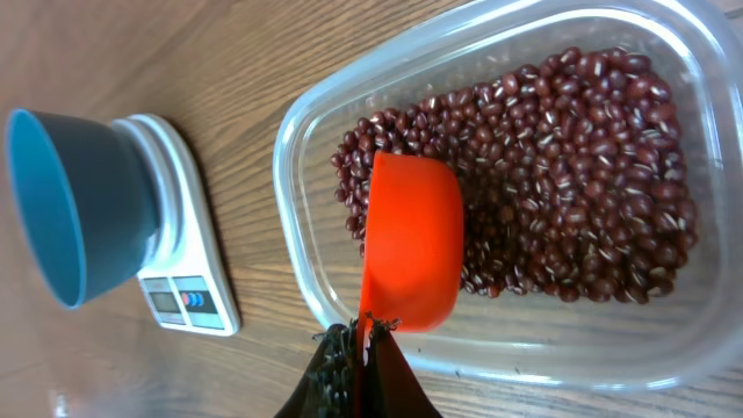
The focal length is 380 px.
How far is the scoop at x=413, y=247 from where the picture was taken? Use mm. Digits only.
116

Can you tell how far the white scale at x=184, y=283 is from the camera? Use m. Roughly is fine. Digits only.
0.36

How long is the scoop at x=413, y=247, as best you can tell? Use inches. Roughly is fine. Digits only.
2

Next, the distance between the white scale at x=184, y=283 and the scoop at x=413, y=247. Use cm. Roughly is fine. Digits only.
32

